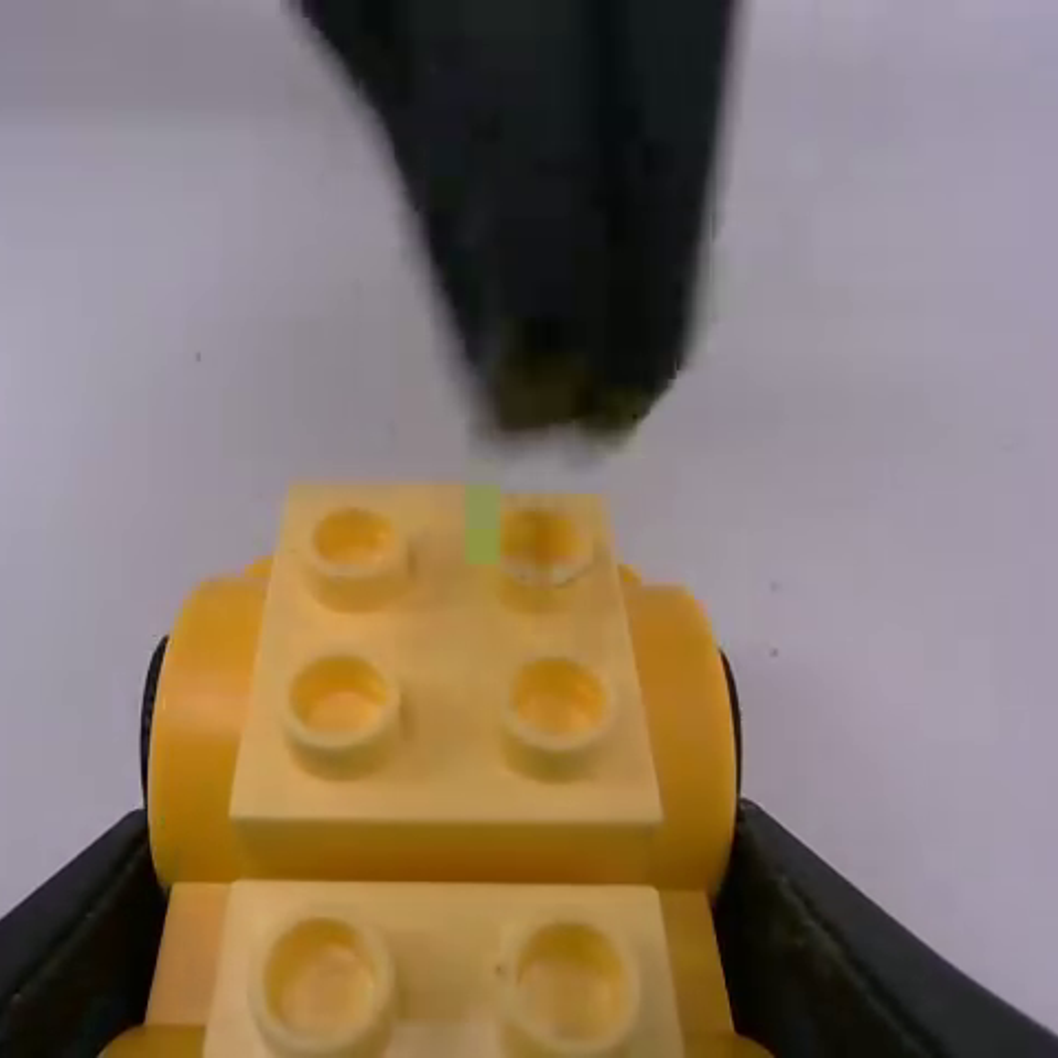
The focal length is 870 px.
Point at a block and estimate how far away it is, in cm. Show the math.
Location: (333, 968)
Edges: (217, 969), (671, 969)
Size in the image = 671 - 217 = 454 px
Real size ≈ 3.1 cm
Depth = focal length * real size / size in the image = 870 * 3.1 / 454 = 5.9 cm
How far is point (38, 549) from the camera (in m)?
0.134
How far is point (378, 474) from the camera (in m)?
0.145
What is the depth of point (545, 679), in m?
0.068
